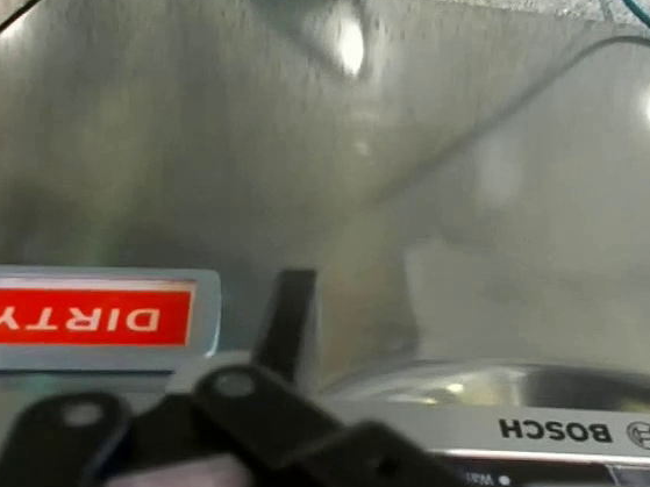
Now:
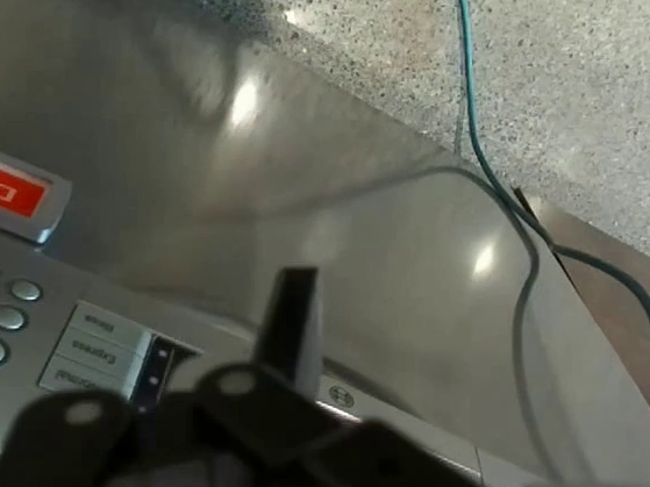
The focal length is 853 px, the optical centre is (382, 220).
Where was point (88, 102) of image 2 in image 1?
[204, 148]
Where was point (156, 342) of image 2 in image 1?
hidden
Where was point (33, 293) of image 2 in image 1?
hidden
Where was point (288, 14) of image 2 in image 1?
out of view
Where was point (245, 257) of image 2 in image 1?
[442, 266]
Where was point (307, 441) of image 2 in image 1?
on the gripper
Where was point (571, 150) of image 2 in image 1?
out of view
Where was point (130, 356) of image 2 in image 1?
out of view
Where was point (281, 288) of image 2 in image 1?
on the gripper
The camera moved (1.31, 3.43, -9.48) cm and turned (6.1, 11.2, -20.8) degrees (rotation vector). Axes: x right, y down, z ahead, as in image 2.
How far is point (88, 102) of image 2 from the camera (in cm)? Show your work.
Match in image 1: (204, 148)
Lens distortion: small
Corrected for the turn = (204, 148) rotated by (-6.1, -11.2, 20.8) degrees = (49, 143)
Disparity in y = 143 − 102 = 41 px
Pixels from centre = 143 − 220 = -77 px
Depth = (focal length × move down − pixels from centre × move ahead) / disparity = (853 × 3.43 − (-77) × (-9.48)) / 41 = (2925.79 − 729.96) / 41 = 2195.83 / 41 = 53.6 cm
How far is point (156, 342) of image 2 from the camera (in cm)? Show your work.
Match in image 1: hidden, so can't triangulate
Depth ≈ 32.1 cm
